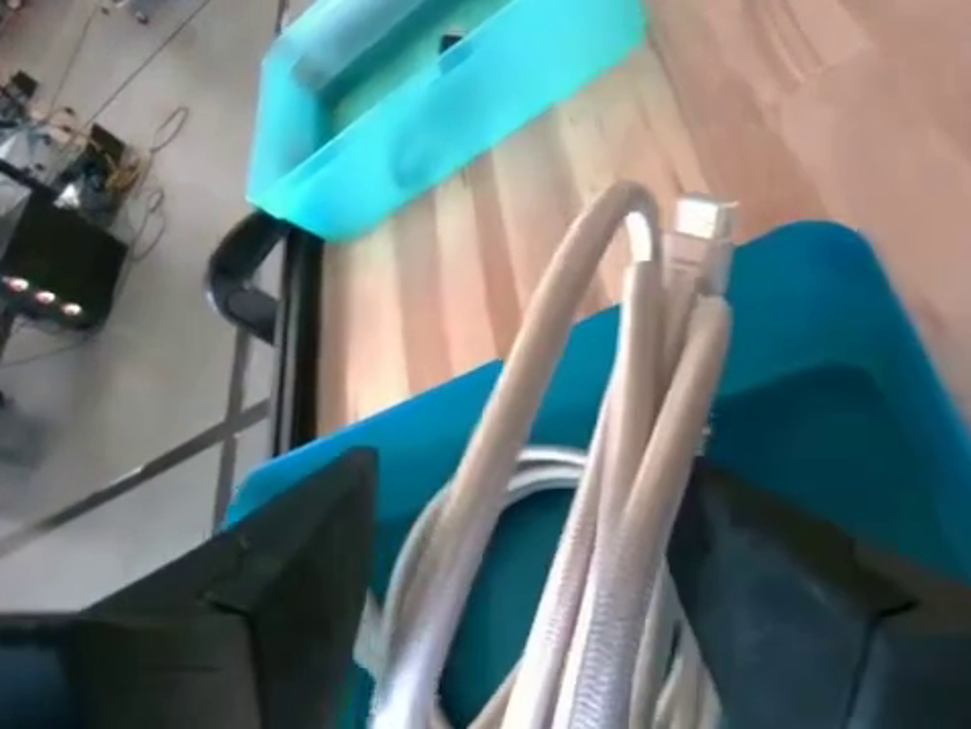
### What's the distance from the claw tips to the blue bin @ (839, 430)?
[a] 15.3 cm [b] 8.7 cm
a

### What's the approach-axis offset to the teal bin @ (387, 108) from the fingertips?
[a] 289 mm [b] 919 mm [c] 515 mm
a

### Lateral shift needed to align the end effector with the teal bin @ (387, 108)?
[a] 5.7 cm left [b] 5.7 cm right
a

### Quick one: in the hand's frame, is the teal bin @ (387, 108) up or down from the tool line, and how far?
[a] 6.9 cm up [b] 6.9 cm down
a

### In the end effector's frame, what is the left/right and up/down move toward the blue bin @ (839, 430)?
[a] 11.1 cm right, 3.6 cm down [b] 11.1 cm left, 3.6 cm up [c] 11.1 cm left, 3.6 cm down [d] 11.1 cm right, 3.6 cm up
a

